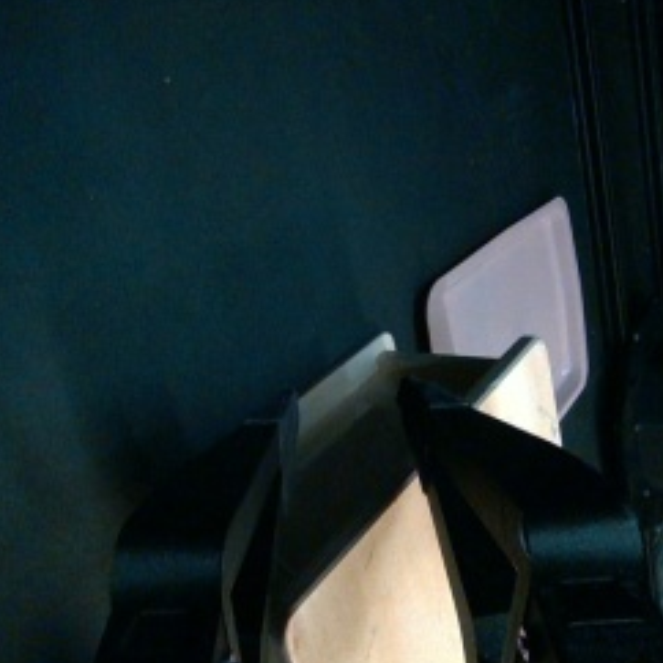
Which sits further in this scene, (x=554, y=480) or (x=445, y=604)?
(x=445, y=604)

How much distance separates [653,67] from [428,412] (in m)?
0.66

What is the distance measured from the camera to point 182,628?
69 millimetres

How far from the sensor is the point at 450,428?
0.10m

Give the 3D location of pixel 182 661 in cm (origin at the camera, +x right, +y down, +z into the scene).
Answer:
(-2.3, 3.9, 6.6)

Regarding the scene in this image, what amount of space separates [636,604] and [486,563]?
4.1 centimetres

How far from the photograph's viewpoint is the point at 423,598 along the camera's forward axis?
0.528ft

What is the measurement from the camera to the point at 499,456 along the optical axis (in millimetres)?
89

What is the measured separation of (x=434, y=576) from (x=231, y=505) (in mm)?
112

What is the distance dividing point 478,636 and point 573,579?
0.04 meters

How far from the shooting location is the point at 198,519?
0.253ft

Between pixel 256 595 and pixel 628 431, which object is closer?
pixel 256 595

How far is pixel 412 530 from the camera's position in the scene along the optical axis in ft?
0.52

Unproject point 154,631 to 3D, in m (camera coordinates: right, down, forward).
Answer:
(-0.029, 0.037, 0.069)

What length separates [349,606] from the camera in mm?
140

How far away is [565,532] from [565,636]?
1.2cm

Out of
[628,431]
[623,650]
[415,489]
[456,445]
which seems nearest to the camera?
[623,650]

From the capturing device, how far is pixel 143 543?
0.07 meters

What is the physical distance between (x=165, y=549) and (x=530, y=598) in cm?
6.2

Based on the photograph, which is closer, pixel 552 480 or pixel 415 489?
pixel 552 480

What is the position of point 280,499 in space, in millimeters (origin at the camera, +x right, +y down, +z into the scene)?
(-14, 36, 122)

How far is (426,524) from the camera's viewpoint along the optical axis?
163 millimetres

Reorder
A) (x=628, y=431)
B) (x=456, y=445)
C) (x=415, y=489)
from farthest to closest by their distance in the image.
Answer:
(x=628, y=431)
(x=415, y=489)
(x=456, y=445)
